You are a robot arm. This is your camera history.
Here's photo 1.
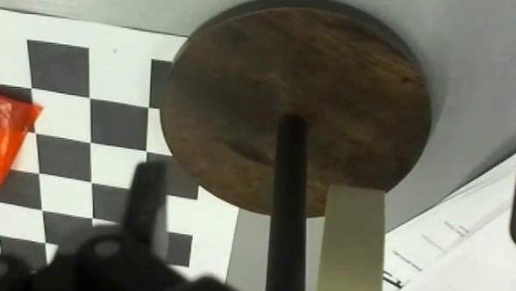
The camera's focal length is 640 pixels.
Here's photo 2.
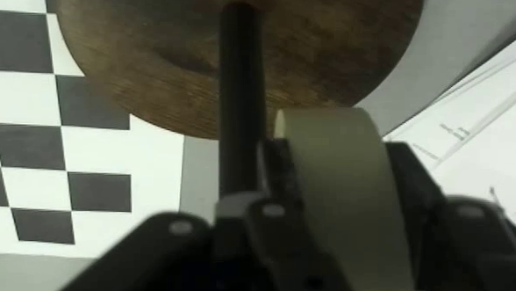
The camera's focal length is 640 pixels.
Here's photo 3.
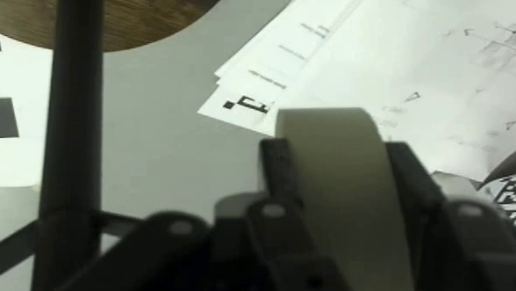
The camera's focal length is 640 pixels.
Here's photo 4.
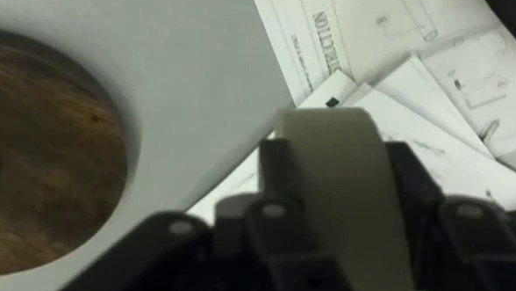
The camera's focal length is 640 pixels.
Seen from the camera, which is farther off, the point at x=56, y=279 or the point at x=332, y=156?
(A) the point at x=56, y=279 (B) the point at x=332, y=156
A
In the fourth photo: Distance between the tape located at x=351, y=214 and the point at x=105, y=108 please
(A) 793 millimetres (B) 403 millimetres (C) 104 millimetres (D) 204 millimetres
D
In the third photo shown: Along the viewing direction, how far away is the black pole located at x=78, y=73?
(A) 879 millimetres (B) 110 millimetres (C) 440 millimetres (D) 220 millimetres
D
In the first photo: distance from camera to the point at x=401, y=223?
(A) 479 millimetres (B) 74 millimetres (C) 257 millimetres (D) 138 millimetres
A
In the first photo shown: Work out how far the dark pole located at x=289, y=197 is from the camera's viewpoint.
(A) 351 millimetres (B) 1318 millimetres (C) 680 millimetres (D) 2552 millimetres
A
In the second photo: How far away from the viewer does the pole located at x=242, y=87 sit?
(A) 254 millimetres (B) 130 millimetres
A
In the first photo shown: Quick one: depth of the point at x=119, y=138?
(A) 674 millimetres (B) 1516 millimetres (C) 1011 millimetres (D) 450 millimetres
D
